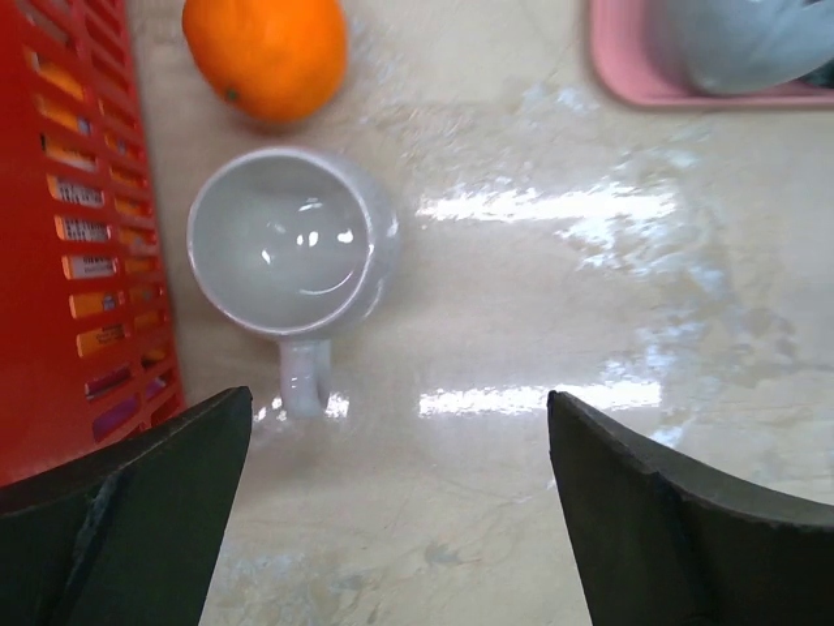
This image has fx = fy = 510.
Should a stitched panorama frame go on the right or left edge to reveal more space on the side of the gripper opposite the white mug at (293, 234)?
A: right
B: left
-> A
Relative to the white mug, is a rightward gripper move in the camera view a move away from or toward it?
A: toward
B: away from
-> B
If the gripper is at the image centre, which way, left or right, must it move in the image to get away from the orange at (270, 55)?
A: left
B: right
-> B
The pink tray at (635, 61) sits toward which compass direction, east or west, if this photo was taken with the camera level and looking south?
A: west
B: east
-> A
